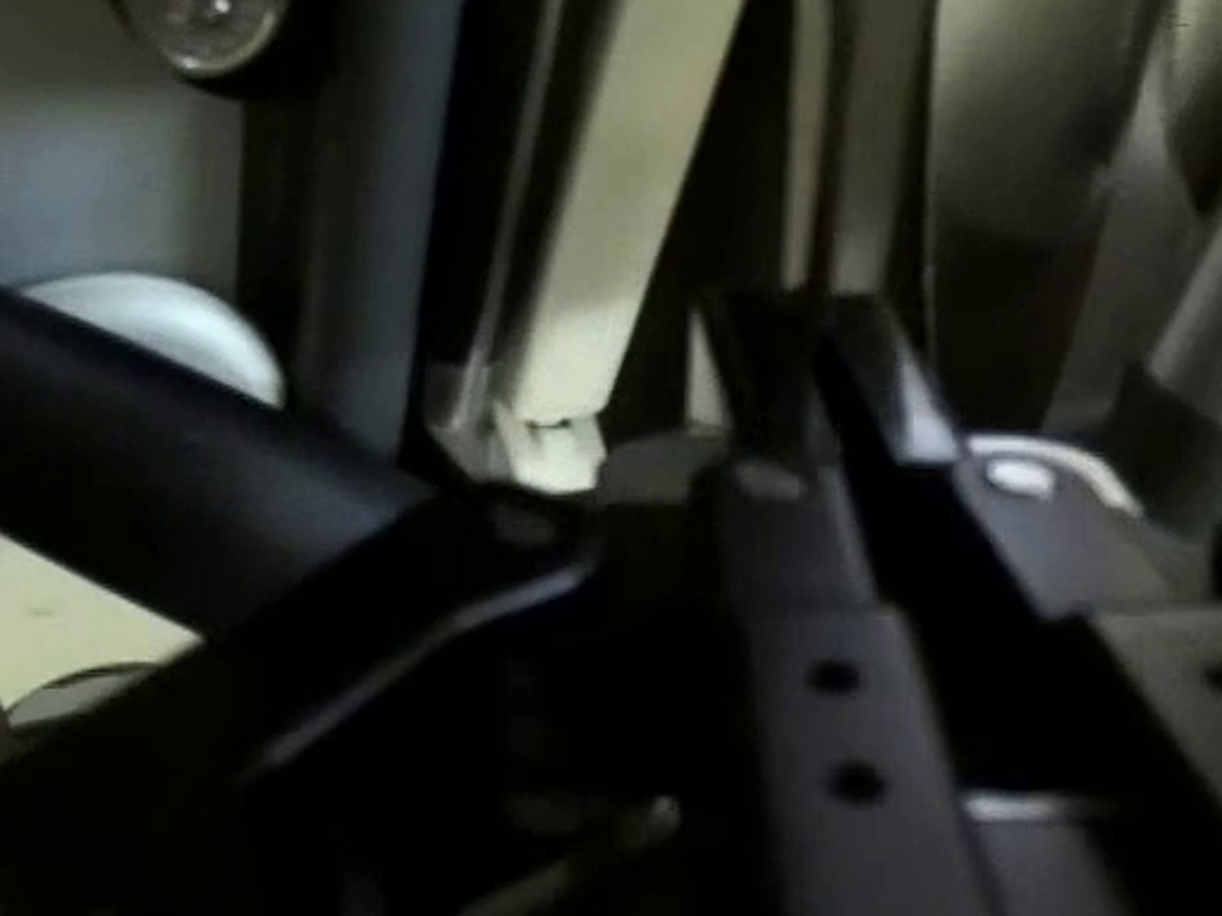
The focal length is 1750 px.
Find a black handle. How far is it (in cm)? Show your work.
Pixel: (161, 484)
Endpoints: (44, 556), (135, 348)
Size in pixels = √((135 − 44)² + (556 − 348)²) = 227 px
True size ≈ 2.5 cm
Distance = focal length × true size / size in pixels = 1750 × 2.5 / 227 = 19.3 cm
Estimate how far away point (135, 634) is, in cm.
23.2
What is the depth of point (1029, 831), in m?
0.095
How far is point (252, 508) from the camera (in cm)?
19.1
